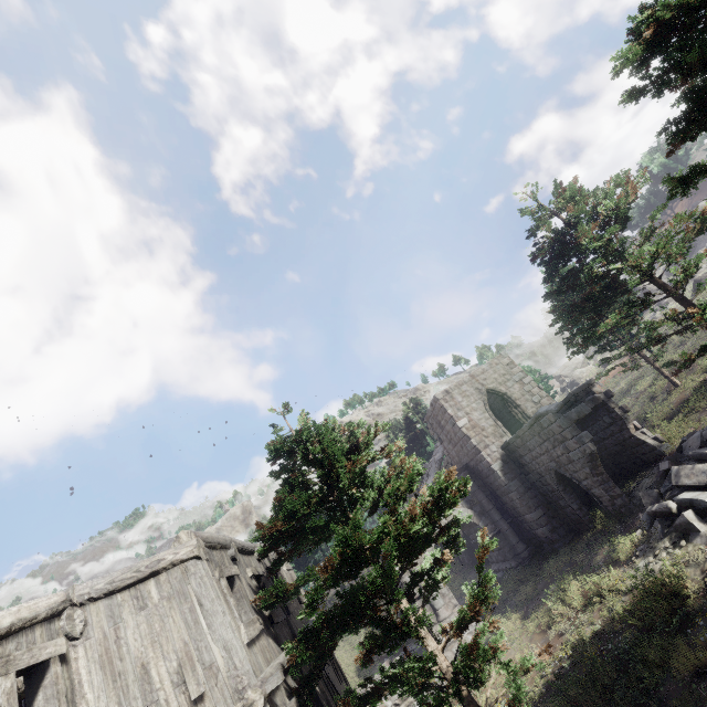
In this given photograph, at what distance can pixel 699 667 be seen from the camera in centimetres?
685

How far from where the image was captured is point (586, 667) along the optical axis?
31.2 feet

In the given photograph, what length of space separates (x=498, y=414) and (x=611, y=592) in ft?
52.8

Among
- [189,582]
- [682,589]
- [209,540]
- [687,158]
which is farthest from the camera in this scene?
[687,158]

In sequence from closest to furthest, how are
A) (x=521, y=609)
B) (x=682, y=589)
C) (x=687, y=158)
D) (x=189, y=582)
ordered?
1. (x=189, y=582)
2. (x=682, y=589)
3. (x=521, y=609)
4. (x=687, y=158)

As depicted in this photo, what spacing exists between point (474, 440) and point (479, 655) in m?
14.1

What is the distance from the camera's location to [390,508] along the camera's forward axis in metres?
8.17

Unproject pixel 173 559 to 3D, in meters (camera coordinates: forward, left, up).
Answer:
(6.75, 3.43, -3.93)

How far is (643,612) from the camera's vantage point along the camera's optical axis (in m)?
9.45

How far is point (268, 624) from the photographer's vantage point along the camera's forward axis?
27.4 feet

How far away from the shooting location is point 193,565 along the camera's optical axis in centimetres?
671

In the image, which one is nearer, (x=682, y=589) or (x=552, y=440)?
(x=682, y=589)

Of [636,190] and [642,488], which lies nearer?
[636,190]

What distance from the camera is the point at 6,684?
4711mm

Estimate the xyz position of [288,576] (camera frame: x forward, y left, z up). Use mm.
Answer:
(12922, 2362, -8137)

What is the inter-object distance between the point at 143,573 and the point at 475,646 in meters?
6.50

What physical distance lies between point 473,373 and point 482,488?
700cm

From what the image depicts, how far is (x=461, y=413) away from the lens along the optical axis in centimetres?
2122

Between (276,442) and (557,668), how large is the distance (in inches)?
422

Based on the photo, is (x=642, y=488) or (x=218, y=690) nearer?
(x=218, y=690)

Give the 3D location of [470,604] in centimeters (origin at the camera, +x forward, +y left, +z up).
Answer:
(749, -247, -533)

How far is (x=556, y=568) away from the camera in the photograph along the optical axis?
52.6 feet

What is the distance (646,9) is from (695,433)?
40.6 feet
